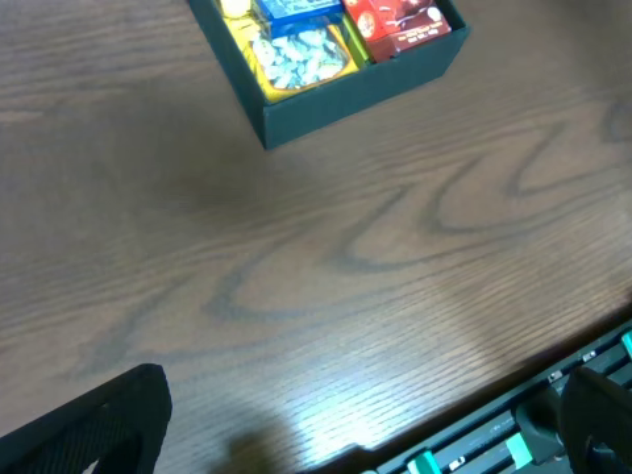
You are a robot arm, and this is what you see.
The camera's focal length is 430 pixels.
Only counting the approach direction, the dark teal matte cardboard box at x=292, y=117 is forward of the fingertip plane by 11.8 in.
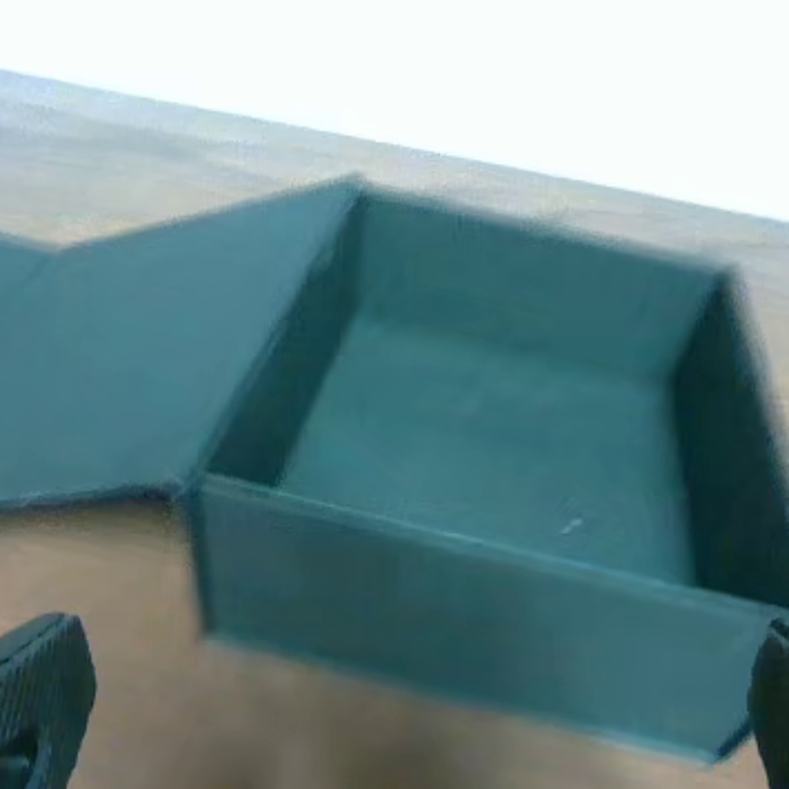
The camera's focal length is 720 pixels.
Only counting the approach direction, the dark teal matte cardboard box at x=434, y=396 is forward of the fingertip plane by 9.8 in.
